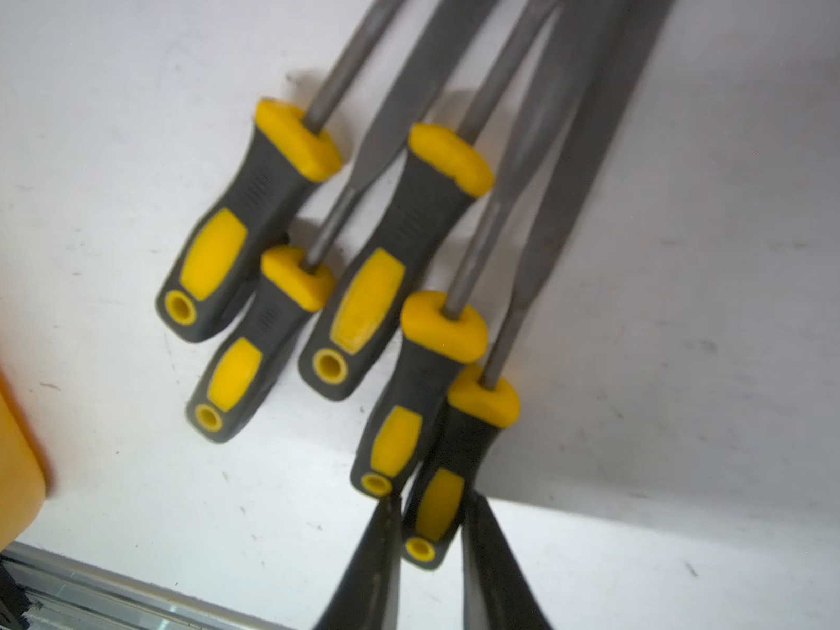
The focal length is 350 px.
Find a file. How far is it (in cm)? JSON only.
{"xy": [463, 442], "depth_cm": 8.0}
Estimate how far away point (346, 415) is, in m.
0.097
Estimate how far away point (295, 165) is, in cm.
6.5
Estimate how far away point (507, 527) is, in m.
0.100
